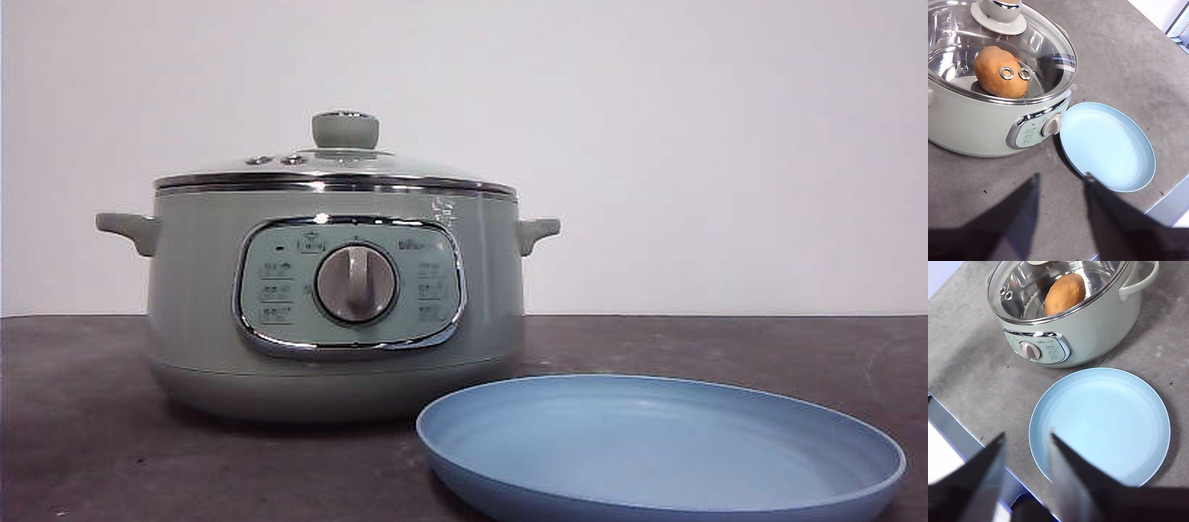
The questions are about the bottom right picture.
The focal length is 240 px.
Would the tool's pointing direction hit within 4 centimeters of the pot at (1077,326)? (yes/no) No.
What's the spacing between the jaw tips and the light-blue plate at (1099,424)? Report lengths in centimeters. 26.7 centimeters.
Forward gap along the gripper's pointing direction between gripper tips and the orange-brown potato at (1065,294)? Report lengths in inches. 12.5 inches.
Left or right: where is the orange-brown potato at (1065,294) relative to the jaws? Right.
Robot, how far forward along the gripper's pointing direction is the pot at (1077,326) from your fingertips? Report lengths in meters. 0.242 meters.
